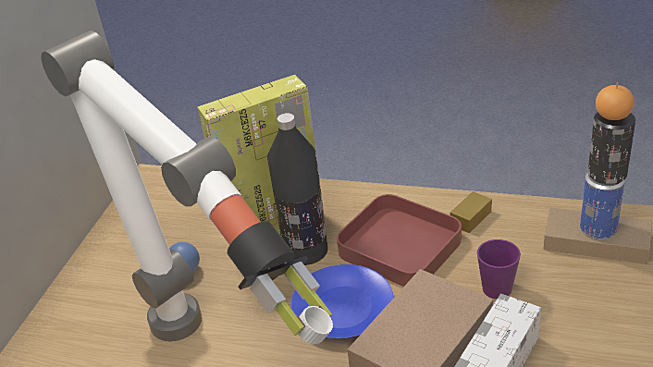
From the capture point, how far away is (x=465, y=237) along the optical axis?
5.263 feet

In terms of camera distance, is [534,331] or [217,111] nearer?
[534,331]

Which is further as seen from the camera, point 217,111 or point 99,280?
point 99,280

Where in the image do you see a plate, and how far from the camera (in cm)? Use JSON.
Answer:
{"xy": [349, 298], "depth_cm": 149.6}

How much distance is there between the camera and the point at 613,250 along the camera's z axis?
1502 millimetres

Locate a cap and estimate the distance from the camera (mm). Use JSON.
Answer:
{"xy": [315, 324], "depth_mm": 1095}

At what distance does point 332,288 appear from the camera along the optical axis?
1519mm

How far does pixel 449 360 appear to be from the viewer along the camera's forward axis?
130.6 centimetres

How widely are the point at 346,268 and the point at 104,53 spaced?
607 mm

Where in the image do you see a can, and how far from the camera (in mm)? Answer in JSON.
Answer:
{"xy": [600, 208], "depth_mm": 1464}

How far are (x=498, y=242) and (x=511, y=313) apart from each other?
6.48 inches

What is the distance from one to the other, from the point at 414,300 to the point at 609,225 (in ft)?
1.28

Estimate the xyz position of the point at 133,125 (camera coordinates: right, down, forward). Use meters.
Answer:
(-0.278, -0.084, 1.172)

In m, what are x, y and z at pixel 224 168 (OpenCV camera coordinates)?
(-0.146, -0.021, 1.163)

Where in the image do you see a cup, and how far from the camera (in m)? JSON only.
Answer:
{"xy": [498, 275], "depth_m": 1.419}

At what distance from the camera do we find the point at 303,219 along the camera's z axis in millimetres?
1516

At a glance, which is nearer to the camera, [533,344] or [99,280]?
[533,344]

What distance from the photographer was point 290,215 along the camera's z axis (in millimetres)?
1512

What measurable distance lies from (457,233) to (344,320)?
0.28m

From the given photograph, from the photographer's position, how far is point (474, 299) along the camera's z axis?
138.6 centimetres

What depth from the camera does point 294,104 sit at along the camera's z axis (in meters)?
1.50
